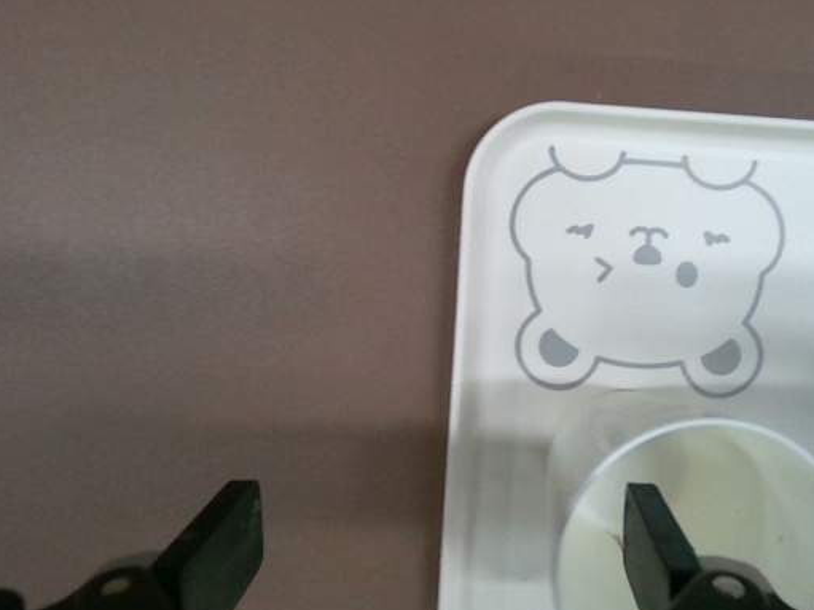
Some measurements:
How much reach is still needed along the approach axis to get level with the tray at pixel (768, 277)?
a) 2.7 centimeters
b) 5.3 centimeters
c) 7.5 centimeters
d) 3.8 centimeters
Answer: c
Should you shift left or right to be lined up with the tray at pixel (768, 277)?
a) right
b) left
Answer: a
